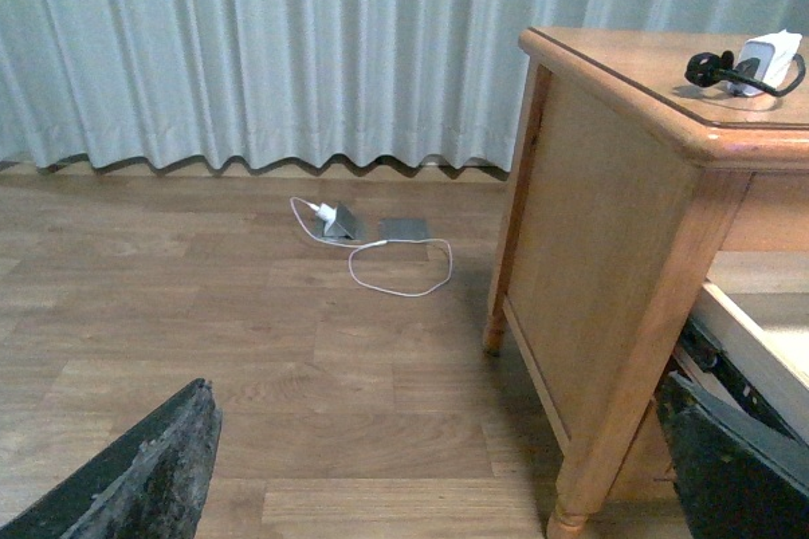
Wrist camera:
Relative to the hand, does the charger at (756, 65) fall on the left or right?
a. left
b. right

b.

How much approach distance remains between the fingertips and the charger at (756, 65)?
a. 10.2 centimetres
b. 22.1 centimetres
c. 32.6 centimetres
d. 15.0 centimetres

c.

